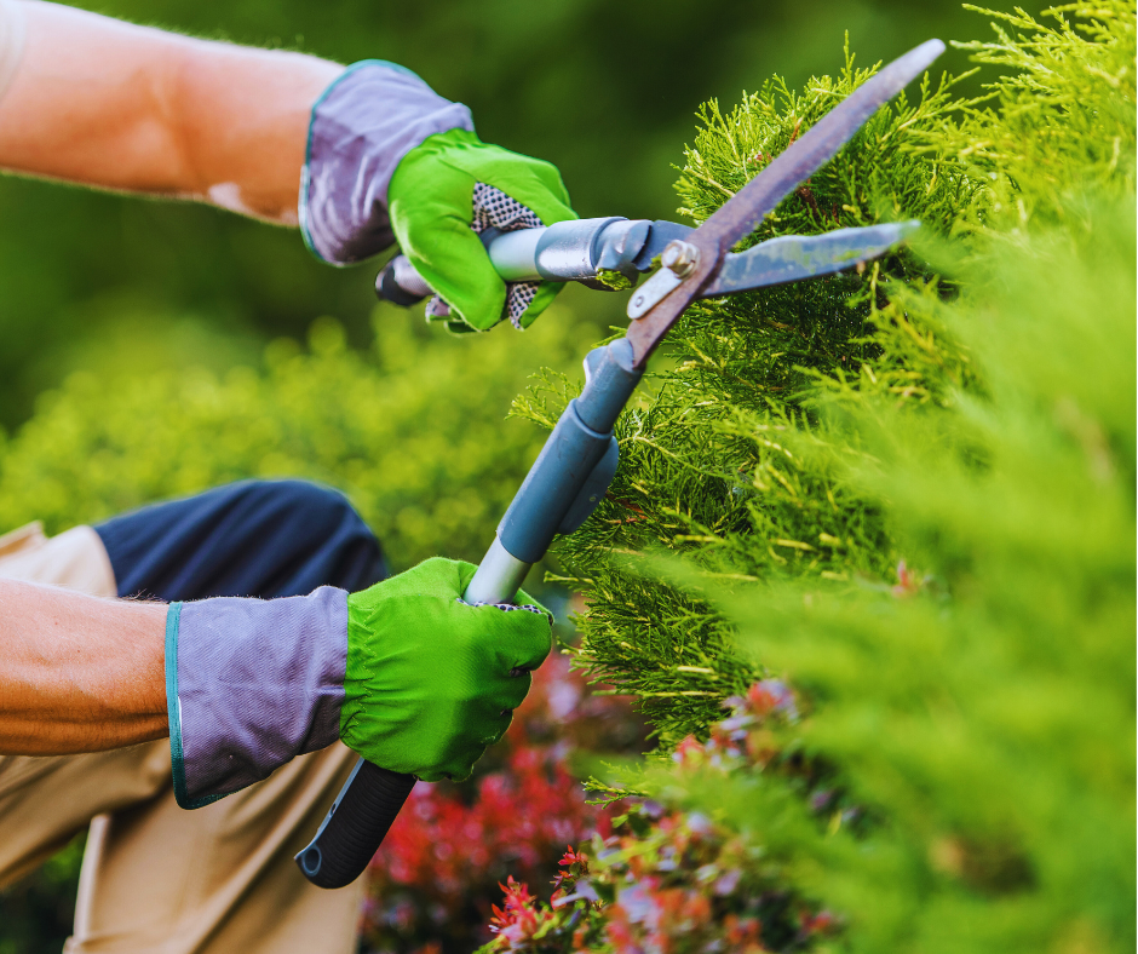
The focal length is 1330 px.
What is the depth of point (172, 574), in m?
0.95
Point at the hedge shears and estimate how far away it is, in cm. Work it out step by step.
Position in the image: (618, 379)
Endpoints: (297, 857), (932, 40)
Size in pixels = √((932 − 297)² + (857 − 40)²) = 1035 px
True size ≈ 51.4 cm
Depth = focal length × true size / size in pixels = 1330 × 51.4 / 1035 = 66.1 cm
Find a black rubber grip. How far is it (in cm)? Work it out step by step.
Position in the image: (355, 825)
Endpoints: (314, 884), (392, 771)
Size in pixels = √((392 − 314)² + (884 − 771)²) = 137 px
True size ≈ 7.6 cm
Depth = focal length × true size / size in pixels = 1330 × 7.6 / 137 = 73.8 cm
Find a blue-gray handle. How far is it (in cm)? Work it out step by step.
Position in the image: (495, 580)
Endpoints: (321, 885), (631, 348)
Size in pixels = √((631 − 321)² + (885 − 348)²) = 620 px
True size ≈ 32.1 cm
Depth = focal length × true size / size in pixels = 1330 × 32.1 / 620 = 68.9 cm
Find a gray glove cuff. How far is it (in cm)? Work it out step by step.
Position in the image: (251, 688)
Endpoints: (176, 797), (326, 586)
Size in pixels = √((326 − 176)² + (797 − 586)²) = 259 px
True size ≈ 13.4 cm
Depth = focal length × true size / size in pixels = 1330 × 13.4 / 259 = 68.8 cm
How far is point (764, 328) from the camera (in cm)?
69.4
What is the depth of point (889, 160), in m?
0.65
